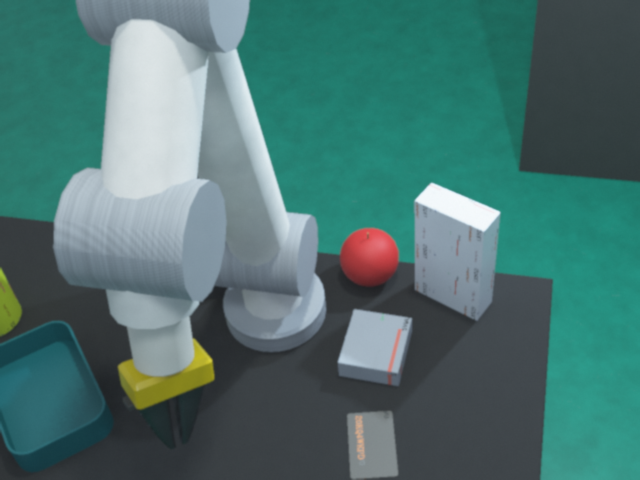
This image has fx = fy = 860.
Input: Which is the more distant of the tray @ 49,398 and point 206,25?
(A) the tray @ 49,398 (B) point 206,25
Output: (A) the tray @ 49,398
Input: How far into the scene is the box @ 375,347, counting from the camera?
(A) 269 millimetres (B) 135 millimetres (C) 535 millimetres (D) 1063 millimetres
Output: (D) 1063 millimetres
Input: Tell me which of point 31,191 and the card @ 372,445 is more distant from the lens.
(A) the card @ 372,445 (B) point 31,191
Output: (B) point 31,191
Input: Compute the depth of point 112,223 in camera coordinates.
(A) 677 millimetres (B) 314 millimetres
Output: (A) 677 millimetres
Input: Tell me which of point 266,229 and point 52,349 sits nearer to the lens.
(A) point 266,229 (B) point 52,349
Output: (A) point 266,229
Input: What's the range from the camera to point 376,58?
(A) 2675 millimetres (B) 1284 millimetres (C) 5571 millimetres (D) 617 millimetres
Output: (A) 2675 millimetres
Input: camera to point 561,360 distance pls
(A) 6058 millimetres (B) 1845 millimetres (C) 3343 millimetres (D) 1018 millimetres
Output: (B) 1845 millimetres
